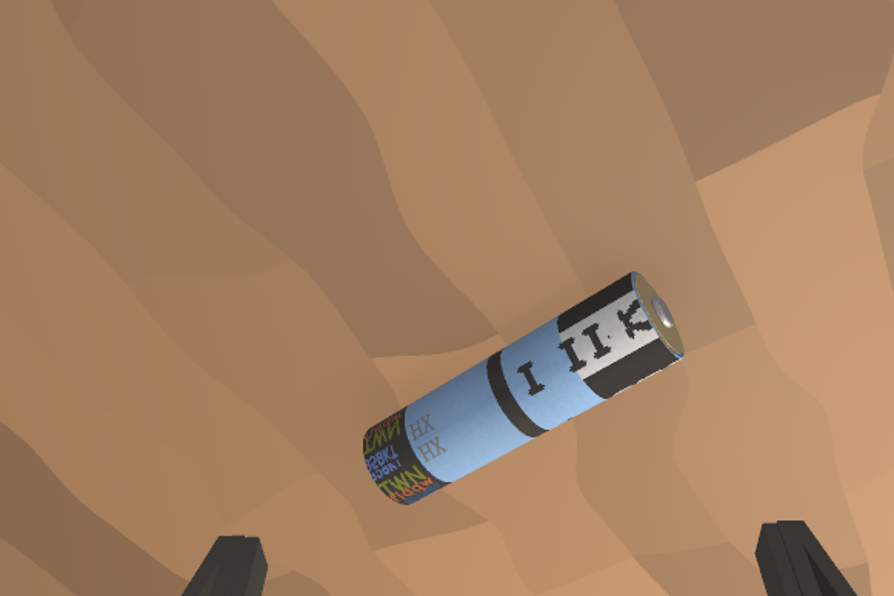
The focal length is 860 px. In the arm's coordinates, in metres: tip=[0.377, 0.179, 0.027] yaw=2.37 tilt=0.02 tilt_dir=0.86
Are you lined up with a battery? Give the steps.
Battery: at (523, 390)
Going straight down, the gripper lands at: (505, 410)
Gap right in the picture ≈ 0.003 m
Gap up in the picture ≈ 0.004 m
Picture right, in the arm's axes = (cos(yaw), sin(yaw)) = (cos(2.37), sin(2.37)) = (-0.717, 0.697)
Picture up, in the arm's axes = (-sin(yaw), cos(yaw)) = (-0.697, -0.717)
Move = gap right × picture right + gap up × picture up = 0.003 × (-0.717, 0.697) + 0.004 × (-0.697, -0.717) = (-0.005, -0.001) m
New position = tip + move = (0.377, 0.179) + (-0.005, -0.001) = (0.372, 0.178) m
Distance to move = √((-0.005)² + (-0.001)²) = 0.005 m
Lined up (within 0.02 m)? 0.005 < 0.02, so yes
